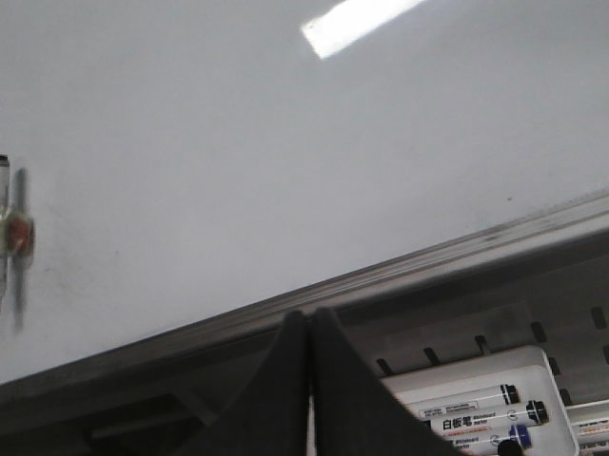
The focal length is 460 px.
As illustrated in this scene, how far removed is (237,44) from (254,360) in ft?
0.741

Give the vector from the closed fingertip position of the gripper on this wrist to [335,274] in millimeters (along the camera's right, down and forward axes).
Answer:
(16, 2, 167)

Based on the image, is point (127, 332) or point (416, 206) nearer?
point (416, 206)

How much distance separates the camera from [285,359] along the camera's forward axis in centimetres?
8.7

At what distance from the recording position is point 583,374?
14.69 inches

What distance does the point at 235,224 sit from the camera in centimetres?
31.4

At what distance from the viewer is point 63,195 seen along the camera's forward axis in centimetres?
37.9

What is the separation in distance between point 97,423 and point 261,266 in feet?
1.012

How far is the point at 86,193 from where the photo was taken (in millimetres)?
369

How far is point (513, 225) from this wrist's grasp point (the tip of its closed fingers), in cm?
16.9

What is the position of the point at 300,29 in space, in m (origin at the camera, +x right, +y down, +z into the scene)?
(-0.005, -0.121, 0.300)

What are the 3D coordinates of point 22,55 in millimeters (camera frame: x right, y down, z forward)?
(-247, -141, 406)

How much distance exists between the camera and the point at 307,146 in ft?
0.966

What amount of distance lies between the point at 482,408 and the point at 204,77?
314mm

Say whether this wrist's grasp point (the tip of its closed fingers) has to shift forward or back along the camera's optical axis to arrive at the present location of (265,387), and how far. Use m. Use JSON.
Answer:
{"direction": "back", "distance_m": 0.039}

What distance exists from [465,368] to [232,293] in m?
0.197

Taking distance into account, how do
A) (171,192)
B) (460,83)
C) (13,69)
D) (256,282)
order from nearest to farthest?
(460,83) < (256,282) < (171,192) < (13,69)

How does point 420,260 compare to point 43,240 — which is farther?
point 43,240

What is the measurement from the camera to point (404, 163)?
269 millimetres

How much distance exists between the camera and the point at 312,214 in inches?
11.48

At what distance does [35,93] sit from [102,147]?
9.2cm

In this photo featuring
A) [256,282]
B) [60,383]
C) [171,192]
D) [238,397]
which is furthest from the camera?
[60,383]

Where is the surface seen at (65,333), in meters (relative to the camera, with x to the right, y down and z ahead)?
(-0.193, 0.092, 0.374)

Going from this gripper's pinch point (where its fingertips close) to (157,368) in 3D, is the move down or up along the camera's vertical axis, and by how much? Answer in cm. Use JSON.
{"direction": "down", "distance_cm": 7.6}

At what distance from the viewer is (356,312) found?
288mm

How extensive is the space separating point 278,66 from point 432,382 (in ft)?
0.891

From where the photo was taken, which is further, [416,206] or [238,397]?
[416,206]
